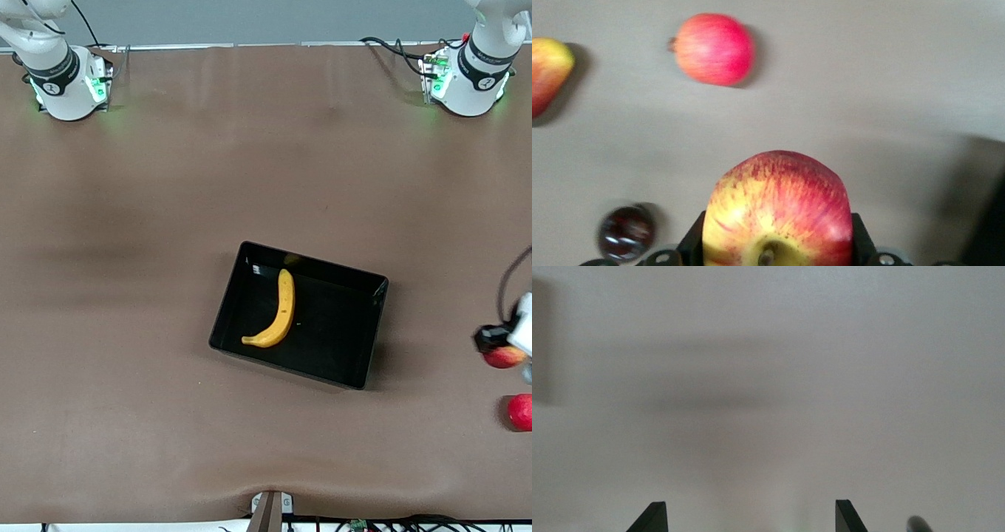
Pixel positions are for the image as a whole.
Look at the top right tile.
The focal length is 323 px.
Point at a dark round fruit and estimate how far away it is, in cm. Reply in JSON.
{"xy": [627, 232], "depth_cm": 34.1}
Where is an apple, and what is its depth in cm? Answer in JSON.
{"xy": [777, 232], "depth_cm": 12.8}
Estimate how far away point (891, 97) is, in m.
0.370
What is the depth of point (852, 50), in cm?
36.9
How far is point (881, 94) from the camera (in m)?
0.370
